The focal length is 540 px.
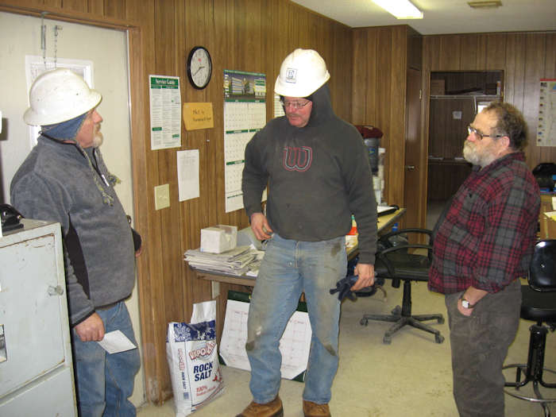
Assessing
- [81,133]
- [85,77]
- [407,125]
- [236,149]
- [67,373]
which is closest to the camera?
[67,373]

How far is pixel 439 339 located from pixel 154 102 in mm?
2446

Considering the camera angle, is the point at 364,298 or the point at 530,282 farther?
the point at 364,298

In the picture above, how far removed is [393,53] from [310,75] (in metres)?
3.25

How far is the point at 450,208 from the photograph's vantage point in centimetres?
214

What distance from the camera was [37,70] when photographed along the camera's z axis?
210 cm

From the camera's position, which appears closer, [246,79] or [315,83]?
[315,83]

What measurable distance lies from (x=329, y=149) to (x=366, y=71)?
3.29 metres

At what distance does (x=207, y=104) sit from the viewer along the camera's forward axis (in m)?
2.99

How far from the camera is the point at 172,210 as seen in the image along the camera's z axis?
9.23 feet

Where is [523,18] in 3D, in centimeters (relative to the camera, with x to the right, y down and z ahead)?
(228, -176, 496)

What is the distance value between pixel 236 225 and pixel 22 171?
5.78 ft

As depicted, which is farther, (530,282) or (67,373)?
(530,282)

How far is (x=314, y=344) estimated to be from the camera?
8.32 feet

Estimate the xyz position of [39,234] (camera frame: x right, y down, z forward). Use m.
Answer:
(-0.66, 0.07, 1.48)

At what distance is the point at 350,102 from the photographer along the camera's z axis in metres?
5.46

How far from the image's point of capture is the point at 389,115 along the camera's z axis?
5.42m

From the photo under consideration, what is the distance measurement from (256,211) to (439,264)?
0.93 meters

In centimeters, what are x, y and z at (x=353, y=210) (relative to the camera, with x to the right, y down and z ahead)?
(35, 1, 247)

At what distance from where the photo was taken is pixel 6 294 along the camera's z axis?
4.51 ft

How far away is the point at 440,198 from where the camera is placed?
30.2 feet

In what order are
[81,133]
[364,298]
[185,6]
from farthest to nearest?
[364,298], [185,6], [81,133]

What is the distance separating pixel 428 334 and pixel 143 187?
2333 millimetres
